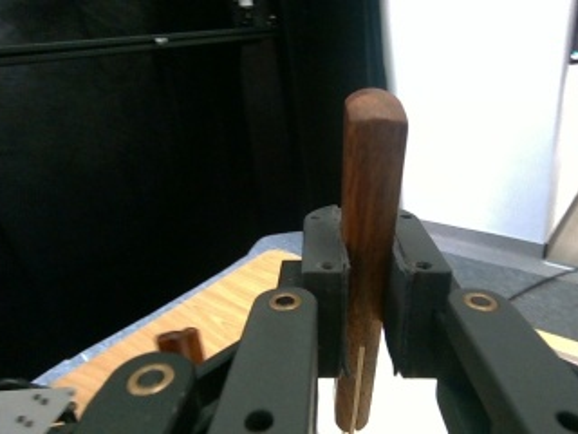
If you measured from the camera, would pixel (93,24) or pixel (114,324) be closer?
a. pixel (114,324)
b. pixel (93,24)
Answer: b. pixel (93,24)
How far does pixel (31,366) sit from pixel (114,324)?
a. 1.7 ft
b. 0.6 ft
c. 1.2 ft
d. 0.8 ft
Answer: d. 0.8 ft
Which one is farther, camera-wise: pixel (145,290) or pixel (38,310)?
a. pixel (38,310)
b. pixel (145,290)
Answer: b. pixel (145,290)
Give the depth of pixel (96,134) relative to the camera.
a. 4.1 ft
b. 2.5 ft
Answer: a. 4.1 ft
